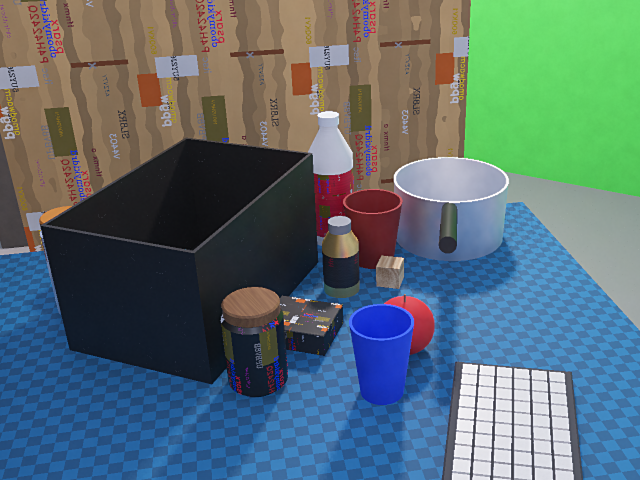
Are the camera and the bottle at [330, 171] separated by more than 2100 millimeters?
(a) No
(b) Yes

a

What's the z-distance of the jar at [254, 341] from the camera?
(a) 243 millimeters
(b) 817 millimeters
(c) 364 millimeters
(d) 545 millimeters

b

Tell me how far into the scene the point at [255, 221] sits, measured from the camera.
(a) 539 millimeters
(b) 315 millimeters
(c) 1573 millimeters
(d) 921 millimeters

d

